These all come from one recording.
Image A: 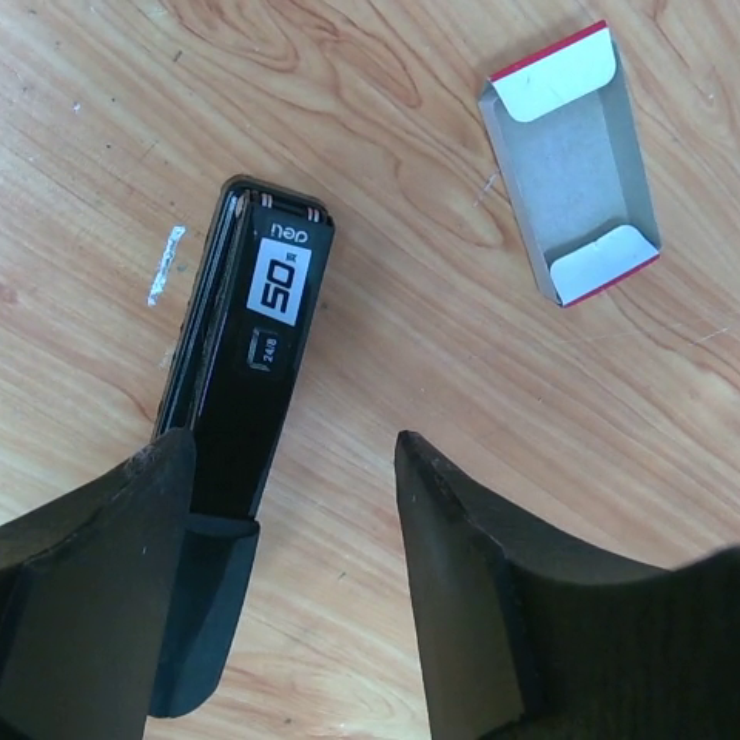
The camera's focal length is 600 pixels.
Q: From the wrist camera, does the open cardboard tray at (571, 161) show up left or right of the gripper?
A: Horizontally, the open cardboard tray at (571, 161) is offset from the gripper to the right.
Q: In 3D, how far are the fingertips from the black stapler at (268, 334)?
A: The black stapler at (268, 334) sits 31 mm from the gripper's fingertips.
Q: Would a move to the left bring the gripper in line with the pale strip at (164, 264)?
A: yes
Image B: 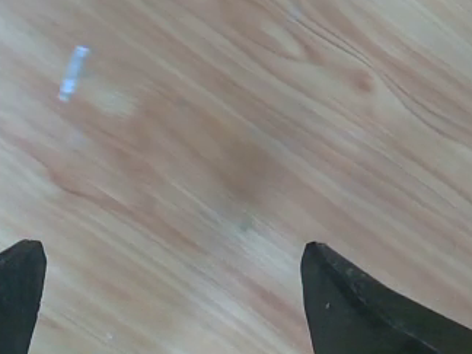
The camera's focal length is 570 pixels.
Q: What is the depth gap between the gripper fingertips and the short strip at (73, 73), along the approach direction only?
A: The short strip at (73, 73) lies ahead of the gripper tips, along the gripper axis, by 123 mm.
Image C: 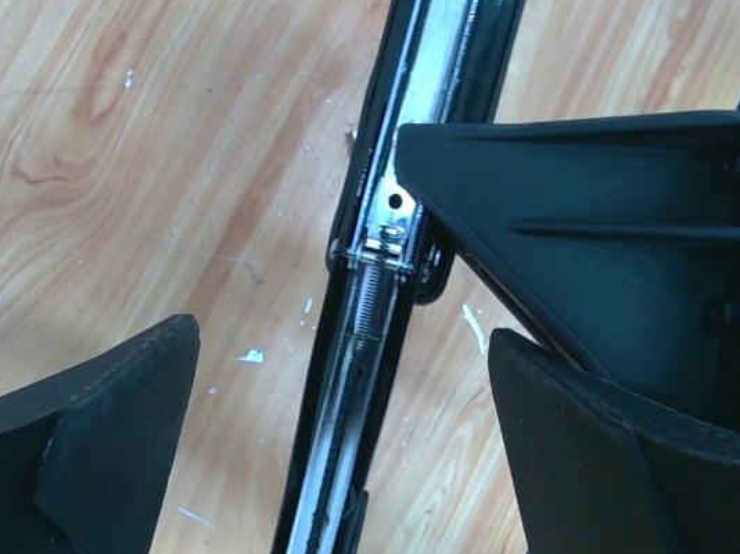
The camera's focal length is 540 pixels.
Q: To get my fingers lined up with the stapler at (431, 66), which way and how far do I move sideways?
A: For the fingers to line up with the stapler at (431, 66), the hand should shift 23 mm to the right.
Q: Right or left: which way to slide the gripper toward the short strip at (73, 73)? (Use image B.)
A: The short strip at (73, 73) is positioned to the gripper's left.
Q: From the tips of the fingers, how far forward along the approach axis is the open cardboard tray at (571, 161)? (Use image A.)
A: The axial distance from the jaws to the open cardboard tray at (571, 161) is 90 mm.
